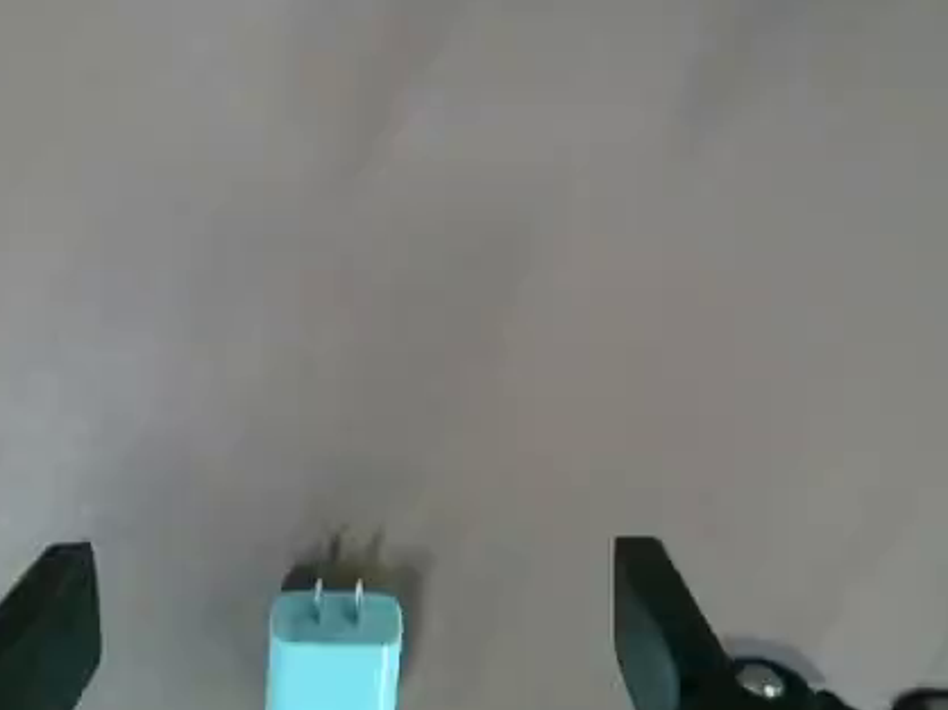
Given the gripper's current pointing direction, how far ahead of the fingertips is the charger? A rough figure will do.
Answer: Around 0.11 m to go.
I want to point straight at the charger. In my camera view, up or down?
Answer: Down, toward the charger.
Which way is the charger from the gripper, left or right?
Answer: Going by the photo, left.
